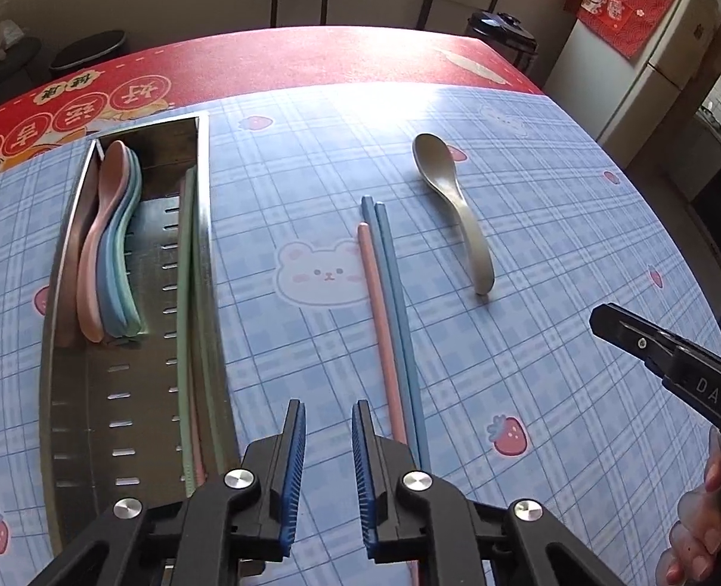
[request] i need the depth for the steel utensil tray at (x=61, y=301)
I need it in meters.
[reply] 0.145 m.
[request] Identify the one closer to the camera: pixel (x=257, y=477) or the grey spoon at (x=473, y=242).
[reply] Pixel (x=257, y=477).
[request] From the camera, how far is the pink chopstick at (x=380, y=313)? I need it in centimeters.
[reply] 21.7 cm.
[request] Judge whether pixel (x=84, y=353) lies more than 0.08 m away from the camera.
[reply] Yes.
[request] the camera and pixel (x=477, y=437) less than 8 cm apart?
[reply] No.
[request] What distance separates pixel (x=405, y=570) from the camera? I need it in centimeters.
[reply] 14.8 cm.
